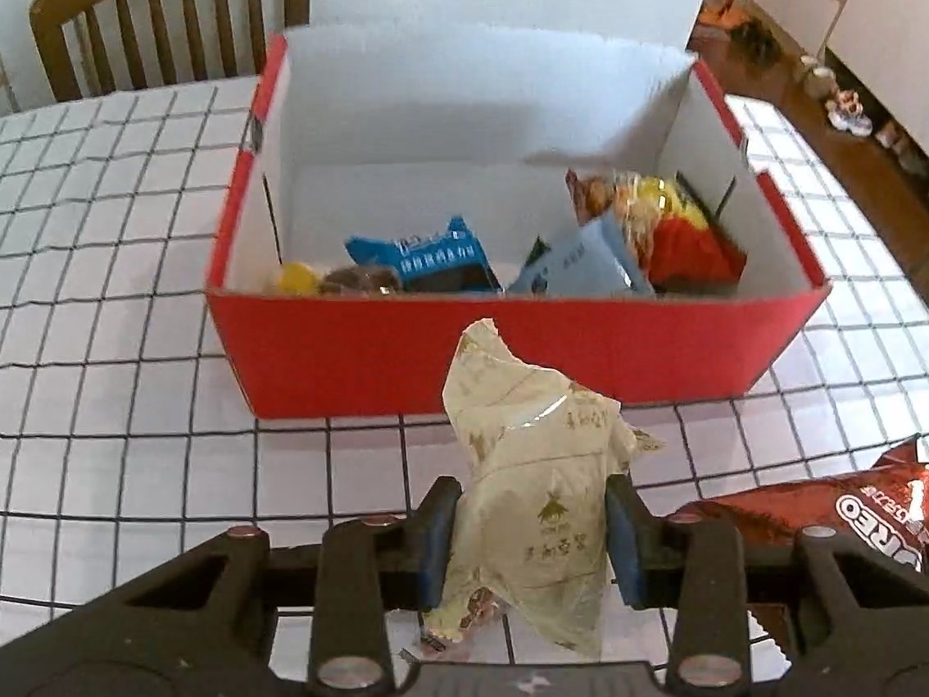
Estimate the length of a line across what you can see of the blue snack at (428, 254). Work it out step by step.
Physical size ≈ 7.4 cm
Edge pixels: (350, 256), (484, 254)
Apparent size = sqrt((484 - 350)^2 + (256 - 254)^2) = 134 px
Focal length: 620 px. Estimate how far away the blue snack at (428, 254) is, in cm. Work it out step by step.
Depth = focal length * physical size / apparent size = 620 * 7.4 / 134 = 34.2 cm
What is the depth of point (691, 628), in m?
0.068
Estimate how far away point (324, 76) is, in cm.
34.9
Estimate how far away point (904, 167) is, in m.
2.011
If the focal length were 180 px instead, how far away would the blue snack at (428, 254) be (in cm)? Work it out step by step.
Depth = focal length * physical size / apparent size = 180 * 7.4 / 134 = 9.9 cm
